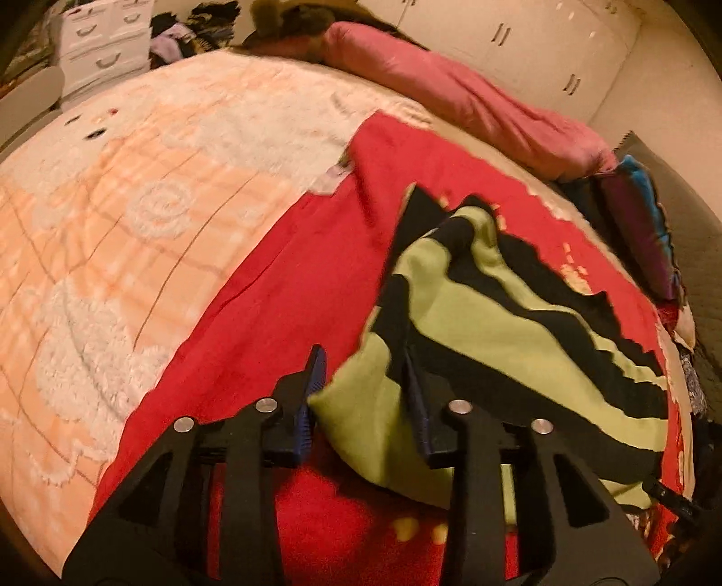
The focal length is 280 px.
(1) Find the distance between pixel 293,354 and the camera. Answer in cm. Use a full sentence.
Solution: The camera depth at pixel 293,354 is 12.9 centimetres.
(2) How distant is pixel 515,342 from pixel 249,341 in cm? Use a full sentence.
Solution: Between pixel 249,341 and pixel 515,342, the distance is 13.8 centimetres.
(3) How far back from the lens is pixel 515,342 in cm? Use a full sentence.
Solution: The image puts pixel 515,342 at a depth of 13.3 centimetres.
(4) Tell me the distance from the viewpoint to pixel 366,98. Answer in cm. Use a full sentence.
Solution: Pixel 366,98 is at a depth of 48.1 centimetres.
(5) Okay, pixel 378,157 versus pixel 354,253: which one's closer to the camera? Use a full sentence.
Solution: Of pixel 354,253 and pixel 378,157, the one nearer the lens is pixel 354,253.
